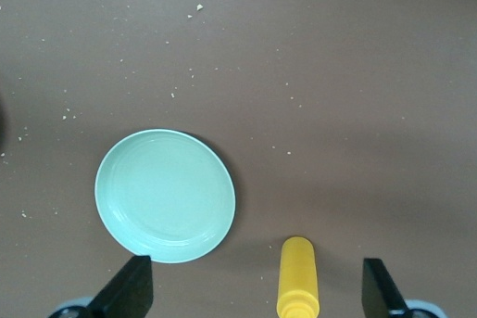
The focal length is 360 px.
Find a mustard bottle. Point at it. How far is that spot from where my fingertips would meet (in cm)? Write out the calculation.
Where the fingertips would meet: pixel (261, 265), depth ≈ 16.4 cm
Mustard bottle: pixel (297, 286), depth ≈ 41.1 cm
Forward = object depth - fingertip depth = 41.1 - 16.4 = 24.7 cm
Right of the fingertips ≈ 2.6 cm
Down from the fingertips ≈ 11.4 cm
Straight-line distance = √(forward² + right² + down²) = √(24.7² + 2.6² + 11.4²) = 27.3 cm
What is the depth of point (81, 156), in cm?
51.5
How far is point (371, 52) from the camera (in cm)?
47.4
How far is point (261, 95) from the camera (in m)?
0.490
